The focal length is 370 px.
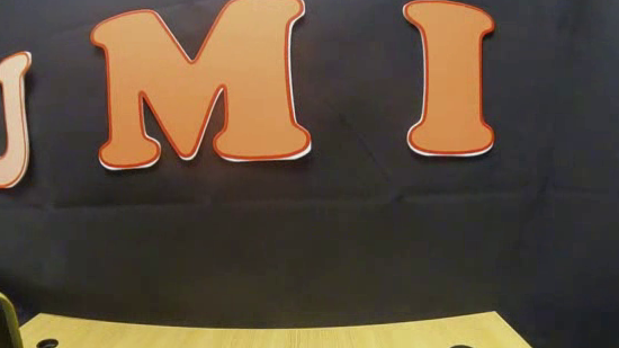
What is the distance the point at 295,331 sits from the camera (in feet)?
2.083

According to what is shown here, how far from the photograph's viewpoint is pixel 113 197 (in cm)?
55.8

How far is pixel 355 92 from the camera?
0.536 m

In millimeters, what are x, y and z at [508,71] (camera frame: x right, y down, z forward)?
(323, -207, 532)

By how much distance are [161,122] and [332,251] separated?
357mm

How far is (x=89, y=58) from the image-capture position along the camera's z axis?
0.509 meters

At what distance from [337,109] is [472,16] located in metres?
0.291

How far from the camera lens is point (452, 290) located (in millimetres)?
620

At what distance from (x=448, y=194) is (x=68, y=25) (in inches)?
28.23

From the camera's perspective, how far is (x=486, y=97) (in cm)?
54.1

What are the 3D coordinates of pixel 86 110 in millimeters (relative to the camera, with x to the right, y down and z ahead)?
(-357, -137, 527)

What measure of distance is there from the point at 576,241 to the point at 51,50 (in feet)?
3.451

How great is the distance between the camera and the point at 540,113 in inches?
21.56

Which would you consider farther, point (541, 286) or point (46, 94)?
point (541, 286)

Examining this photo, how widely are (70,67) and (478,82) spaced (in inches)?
25.77

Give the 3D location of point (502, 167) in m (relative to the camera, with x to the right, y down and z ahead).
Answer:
(0.322, -0.028, 0.567)

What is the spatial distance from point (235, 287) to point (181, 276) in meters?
0.099

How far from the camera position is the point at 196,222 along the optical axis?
1.875ft

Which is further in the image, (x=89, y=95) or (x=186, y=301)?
(x=186, y=301)

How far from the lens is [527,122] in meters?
0.550

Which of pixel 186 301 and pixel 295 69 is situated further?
pixel 186 301
